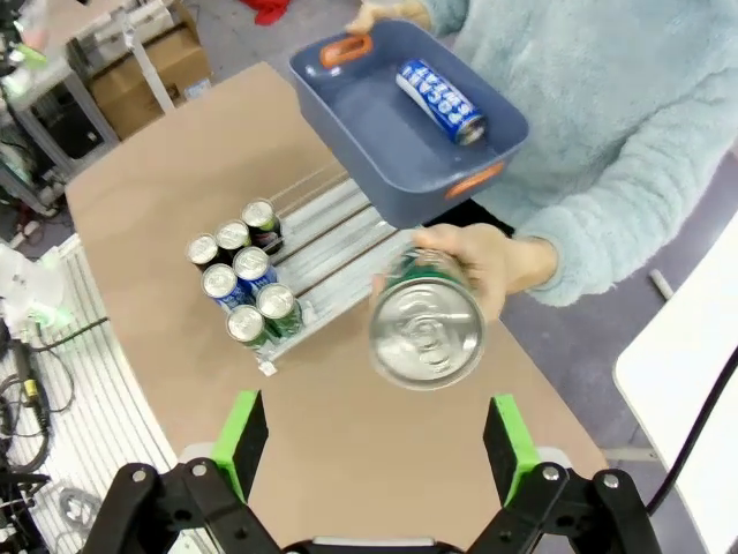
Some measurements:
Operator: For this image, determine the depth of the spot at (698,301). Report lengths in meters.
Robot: 0.727 m
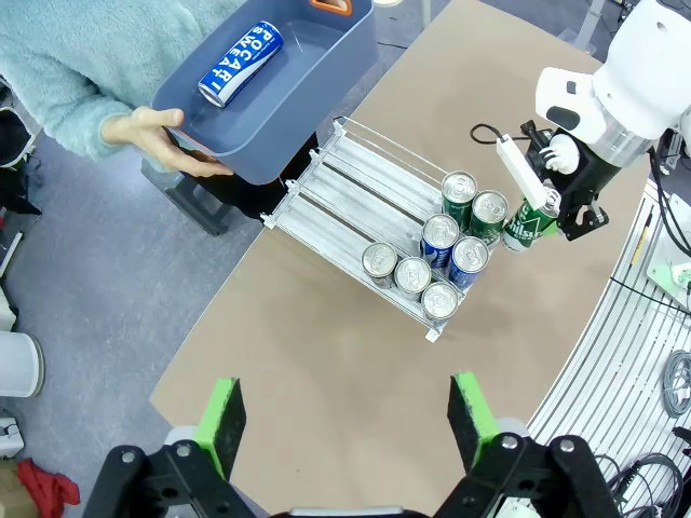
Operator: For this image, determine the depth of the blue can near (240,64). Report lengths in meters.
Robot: 0.492 m
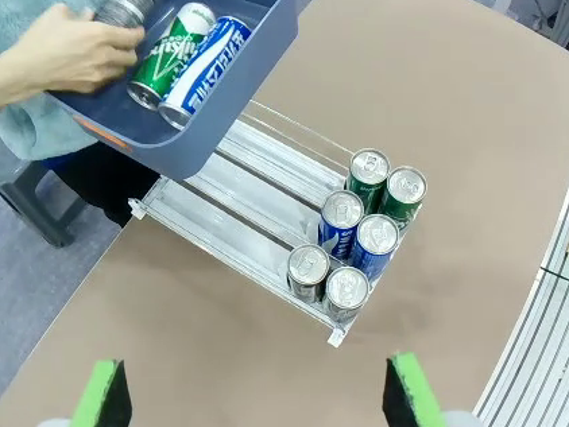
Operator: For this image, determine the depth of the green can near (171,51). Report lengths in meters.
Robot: 0.512 m
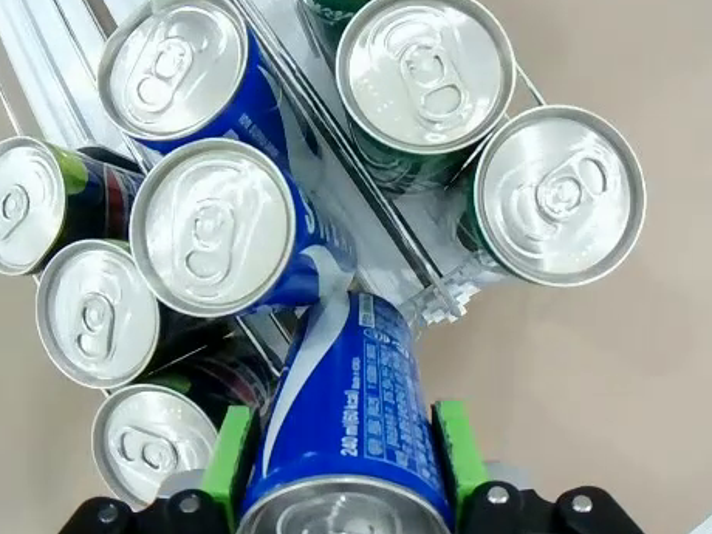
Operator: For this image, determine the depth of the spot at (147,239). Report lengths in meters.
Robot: 0.156 m
